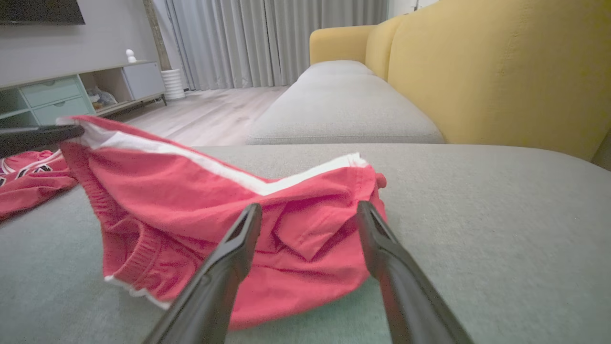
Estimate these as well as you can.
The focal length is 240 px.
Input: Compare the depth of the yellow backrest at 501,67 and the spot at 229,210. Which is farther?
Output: yellow backrest
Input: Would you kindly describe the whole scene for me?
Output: The view shows a living room with a long sofa that has a pale grey seat and a yellow backrest. Red and white fabric is bunched up in front of the gripper, with another red item off to the left. Grey curtains, a low cabinet and part of a dark screen are visible in the background.
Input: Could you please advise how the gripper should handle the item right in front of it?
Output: Pinch the soft fabric gently by an edge and move it slowly so it doesn't snag or bunch up.
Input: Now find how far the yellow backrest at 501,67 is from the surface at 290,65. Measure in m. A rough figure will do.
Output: 3.43
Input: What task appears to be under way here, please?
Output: Clothing seems to be being picked up or folded on a soft grey-green surface.
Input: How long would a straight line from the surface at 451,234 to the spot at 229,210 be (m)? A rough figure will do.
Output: 0.20
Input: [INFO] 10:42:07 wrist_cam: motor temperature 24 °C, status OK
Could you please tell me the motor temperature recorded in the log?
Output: 24 °C
